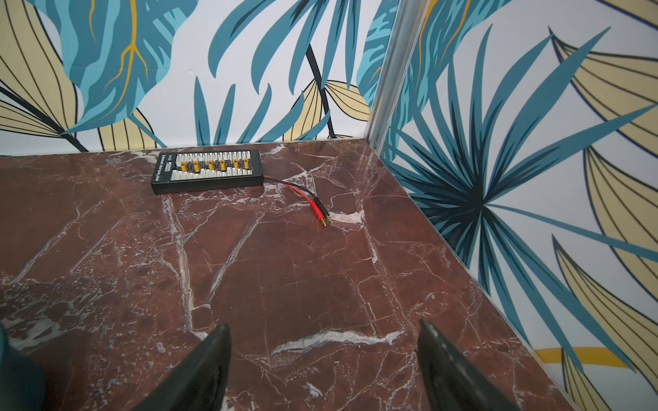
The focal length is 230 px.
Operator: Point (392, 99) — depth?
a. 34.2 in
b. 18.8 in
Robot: b
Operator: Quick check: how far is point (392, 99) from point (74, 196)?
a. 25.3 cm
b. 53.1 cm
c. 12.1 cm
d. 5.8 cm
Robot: b
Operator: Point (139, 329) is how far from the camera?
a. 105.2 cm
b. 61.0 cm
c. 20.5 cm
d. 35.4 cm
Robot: c
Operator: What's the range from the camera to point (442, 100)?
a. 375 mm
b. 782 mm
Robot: a
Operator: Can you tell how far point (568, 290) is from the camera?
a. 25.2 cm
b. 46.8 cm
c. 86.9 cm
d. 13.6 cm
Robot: a
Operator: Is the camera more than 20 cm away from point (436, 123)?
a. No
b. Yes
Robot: b
